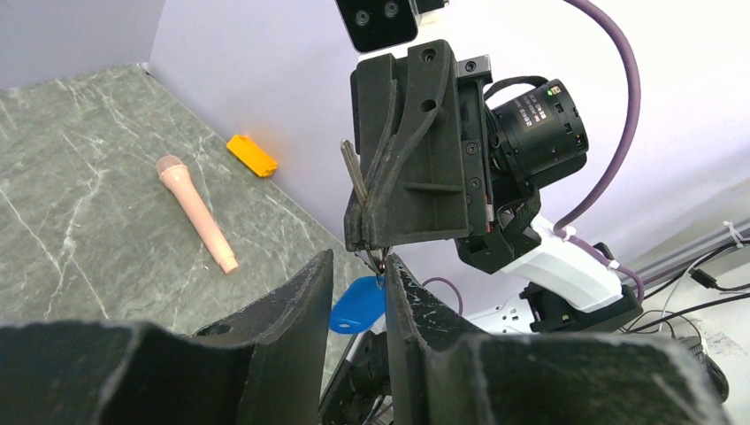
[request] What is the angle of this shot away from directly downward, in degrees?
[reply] approximately 55 degrees
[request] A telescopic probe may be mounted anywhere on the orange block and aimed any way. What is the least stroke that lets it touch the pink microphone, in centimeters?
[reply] approximately 14 cm
